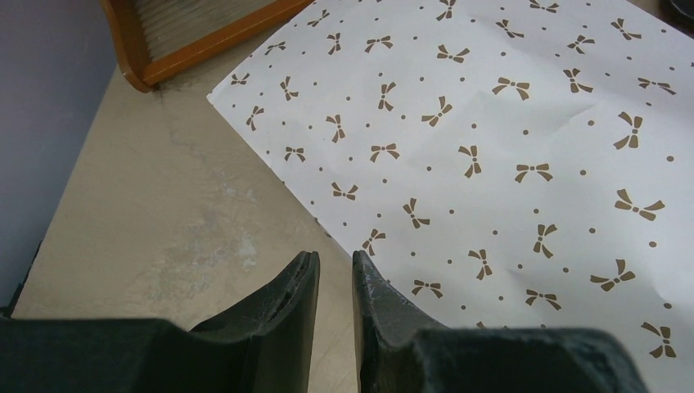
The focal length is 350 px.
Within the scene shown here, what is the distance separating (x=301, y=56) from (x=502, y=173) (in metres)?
0.15

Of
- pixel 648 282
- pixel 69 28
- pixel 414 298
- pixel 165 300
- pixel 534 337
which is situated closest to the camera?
pixel 534 337

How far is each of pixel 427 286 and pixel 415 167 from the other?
6.9 centimetres

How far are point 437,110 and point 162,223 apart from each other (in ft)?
0.96

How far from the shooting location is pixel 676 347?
0.498 feet

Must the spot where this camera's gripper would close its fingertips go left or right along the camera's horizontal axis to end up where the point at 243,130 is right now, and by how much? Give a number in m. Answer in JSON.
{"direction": "left", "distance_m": 0.067}

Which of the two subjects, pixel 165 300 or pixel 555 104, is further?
pixel 165 300

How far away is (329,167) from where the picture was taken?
0.713 feet

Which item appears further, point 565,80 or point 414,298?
point 414,298

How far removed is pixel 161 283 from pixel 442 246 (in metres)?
0.28

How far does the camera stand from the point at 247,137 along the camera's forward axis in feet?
0.79

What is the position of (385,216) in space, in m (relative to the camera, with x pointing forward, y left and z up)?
(0.207, -0.020, -0.010)

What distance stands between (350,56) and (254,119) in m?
0.08

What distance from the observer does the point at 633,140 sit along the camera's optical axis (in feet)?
0.52

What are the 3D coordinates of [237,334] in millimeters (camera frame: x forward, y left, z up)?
(64, 21, -25)

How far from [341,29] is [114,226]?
307 millimetres

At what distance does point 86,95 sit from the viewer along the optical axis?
15.74 inches

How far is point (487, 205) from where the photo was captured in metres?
0.19

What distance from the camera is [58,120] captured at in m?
0.38

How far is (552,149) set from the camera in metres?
0.17

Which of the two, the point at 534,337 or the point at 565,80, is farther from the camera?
the point at 565,80

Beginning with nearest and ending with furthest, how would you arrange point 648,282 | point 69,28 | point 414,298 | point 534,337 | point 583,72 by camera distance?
point 534,337 → point 648,282 → point 583,72 → point 414,298 → point 69,28

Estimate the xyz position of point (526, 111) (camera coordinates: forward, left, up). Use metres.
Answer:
(0.177, -0.088, 0.045)

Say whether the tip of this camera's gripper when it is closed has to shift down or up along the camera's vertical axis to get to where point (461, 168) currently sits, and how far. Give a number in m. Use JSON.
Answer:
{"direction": "up", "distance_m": 0.041}

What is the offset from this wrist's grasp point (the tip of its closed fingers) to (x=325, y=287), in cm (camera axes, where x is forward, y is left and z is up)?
(16.1, 1.6, -5.3)

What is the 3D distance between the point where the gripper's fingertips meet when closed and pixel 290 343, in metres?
0.06

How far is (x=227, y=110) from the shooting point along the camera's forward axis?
0.25 meters
